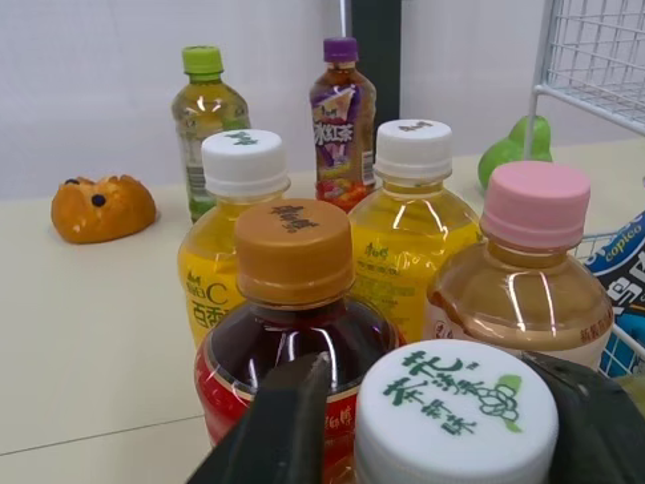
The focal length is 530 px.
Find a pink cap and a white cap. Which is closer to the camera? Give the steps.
Pink cap: at (535, 205), depth ≈ 14.4 cm
White cap: at (455, 416), depth ≈ 7.6 cm
Compare the depths: 7.6 < 14.4
Answer: white cap
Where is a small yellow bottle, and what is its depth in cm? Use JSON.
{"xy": [246, 158], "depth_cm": 17.8}
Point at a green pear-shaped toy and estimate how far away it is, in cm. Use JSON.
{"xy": [506, 150], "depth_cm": 51.3}
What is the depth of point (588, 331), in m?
0.157
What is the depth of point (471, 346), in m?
0.090
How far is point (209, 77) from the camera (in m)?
0.413
